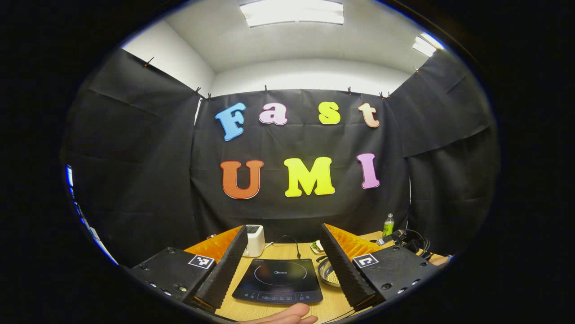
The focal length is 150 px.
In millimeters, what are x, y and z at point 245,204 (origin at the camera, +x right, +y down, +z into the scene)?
(-271, 308, 901)

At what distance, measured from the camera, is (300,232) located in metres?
0.854

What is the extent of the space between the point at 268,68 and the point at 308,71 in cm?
68.8

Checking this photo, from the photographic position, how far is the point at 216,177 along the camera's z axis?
3.071 ft

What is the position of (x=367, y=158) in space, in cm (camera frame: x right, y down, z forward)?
(60.9, -4.5, 95.3)

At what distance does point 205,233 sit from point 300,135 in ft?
3.608

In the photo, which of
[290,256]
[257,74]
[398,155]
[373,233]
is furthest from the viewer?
[257,74]

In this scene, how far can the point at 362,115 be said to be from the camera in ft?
3.537

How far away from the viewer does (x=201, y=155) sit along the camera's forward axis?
966 mm

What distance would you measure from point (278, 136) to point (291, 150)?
157mm

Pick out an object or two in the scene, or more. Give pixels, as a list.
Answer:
- pot (325, 272)
- cooktop (277, 281)

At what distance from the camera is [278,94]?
114.5cm

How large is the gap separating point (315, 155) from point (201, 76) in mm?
2398

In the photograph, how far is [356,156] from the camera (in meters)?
0.975

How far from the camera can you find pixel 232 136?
3.443 ft

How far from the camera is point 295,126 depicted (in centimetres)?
106.0

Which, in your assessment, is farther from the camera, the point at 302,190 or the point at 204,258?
the point at 302,190

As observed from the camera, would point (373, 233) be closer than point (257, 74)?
Yes
